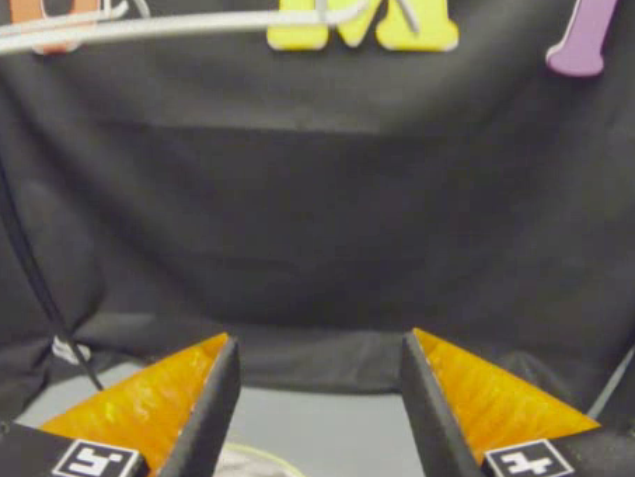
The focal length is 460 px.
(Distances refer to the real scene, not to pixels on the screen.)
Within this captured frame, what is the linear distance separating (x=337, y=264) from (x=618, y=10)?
2.880 feet

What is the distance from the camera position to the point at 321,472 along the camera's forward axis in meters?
1.063

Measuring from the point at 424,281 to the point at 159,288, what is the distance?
676 millimetres

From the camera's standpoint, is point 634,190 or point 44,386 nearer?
point 634,190

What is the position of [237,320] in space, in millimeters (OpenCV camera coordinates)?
(-213, 256, 1192)

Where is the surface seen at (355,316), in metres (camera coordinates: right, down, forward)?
(0.098, 0.234, 1.167)

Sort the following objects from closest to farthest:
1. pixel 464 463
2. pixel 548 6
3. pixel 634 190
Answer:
pixel 464 463
pixel 548 6
pixel 634 190

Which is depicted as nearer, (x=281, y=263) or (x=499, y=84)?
(x=499, y=84)

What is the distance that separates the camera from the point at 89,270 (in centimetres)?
112.3

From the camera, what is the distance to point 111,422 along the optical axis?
0.304 feet

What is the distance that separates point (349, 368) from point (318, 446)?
0.283 metres

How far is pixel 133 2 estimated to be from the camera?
70.1cm

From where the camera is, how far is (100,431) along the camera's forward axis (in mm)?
88

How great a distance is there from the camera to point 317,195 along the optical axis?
926mm

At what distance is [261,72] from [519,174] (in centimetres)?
57.6

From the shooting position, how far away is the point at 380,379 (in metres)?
1.294

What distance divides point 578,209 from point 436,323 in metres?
0.494

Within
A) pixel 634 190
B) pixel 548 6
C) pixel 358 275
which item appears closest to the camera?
pixel 548 6

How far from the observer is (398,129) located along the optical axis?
824 millimetres

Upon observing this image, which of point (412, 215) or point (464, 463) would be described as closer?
point (464, 463)

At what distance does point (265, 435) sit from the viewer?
118.2 cm

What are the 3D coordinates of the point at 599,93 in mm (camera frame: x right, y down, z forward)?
(575, -306, 737)

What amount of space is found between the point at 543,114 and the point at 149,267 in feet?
3.305
